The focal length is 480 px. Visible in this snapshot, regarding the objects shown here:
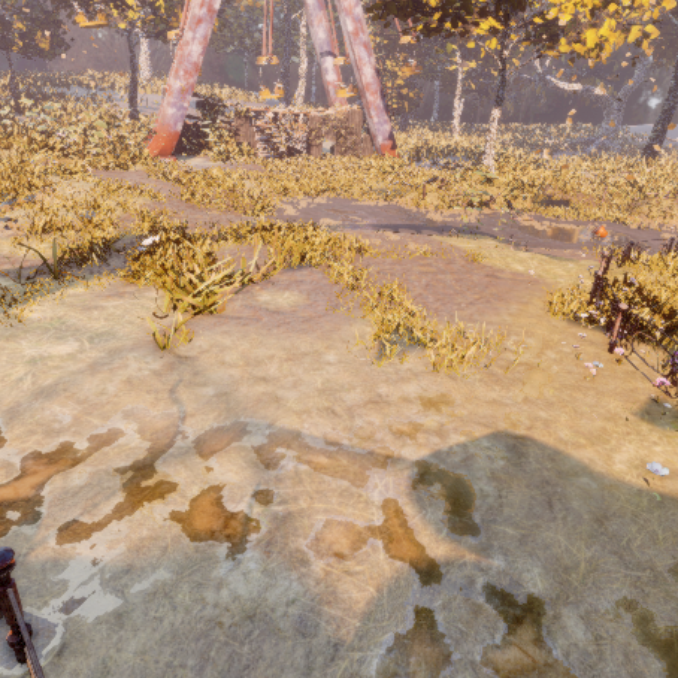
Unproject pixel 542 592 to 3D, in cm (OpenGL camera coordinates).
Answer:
(182, -221, -427)

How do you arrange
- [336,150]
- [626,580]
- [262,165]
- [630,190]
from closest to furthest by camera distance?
[626,580] < [630,190] < [262,165] < [336,150]

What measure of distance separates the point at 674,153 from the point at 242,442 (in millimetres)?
68121

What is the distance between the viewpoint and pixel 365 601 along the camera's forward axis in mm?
4234

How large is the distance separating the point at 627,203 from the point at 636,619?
26.2 meters

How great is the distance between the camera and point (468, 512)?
5.05 meters

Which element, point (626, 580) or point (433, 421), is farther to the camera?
point (433, 421)

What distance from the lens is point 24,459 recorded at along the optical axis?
579cm

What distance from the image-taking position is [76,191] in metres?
16.9

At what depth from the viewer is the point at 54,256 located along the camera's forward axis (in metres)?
10.1

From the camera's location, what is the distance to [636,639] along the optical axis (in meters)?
3.89

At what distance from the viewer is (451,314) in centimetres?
967

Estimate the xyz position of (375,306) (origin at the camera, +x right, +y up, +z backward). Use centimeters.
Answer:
(72, 62, -881)

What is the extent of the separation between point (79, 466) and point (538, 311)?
8.41m

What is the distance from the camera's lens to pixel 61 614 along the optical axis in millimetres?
4227

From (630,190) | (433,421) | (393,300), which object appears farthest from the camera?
(630,190)

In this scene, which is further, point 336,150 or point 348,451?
point 336,150

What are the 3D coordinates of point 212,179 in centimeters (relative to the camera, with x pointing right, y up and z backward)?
(-523, 680, -2035)

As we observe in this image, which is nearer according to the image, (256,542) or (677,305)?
(256,542)

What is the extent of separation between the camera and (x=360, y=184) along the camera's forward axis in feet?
81.6

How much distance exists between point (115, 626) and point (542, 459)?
456 centimetres

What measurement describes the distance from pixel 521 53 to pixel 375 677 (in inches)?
2456

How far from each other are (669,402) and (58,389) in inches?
339
